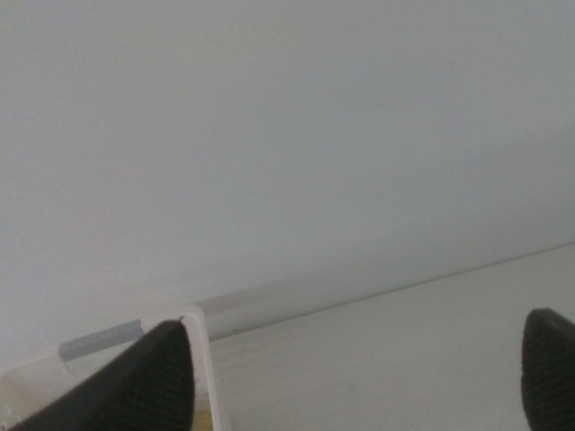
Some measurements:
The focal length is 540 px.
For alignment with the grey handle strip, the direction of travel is left.
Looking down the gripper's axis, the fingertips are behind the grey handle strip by 31.5 centimetres.
